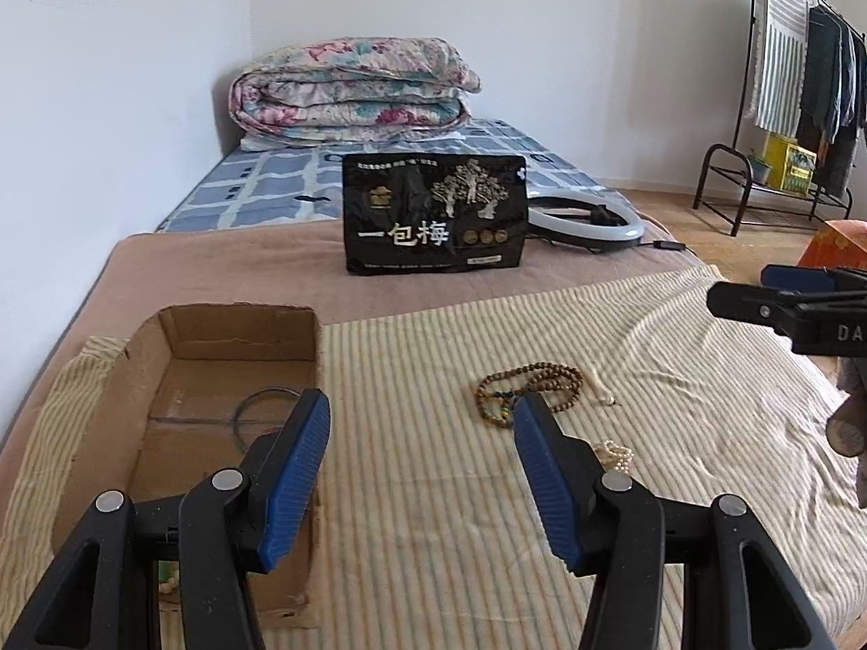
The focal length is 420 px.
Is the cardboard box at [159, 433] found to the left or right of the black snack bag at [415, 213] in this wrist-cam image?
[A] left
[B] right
A
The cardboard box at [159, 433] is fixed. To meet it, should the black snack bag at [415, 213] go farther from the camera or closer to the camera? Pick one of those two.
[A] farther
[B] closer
B
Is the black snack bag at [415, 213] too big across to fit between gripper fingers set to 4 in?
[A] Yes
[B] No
A
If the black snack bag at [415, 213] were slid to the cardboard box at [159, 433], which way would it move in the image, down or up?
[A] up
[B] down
B
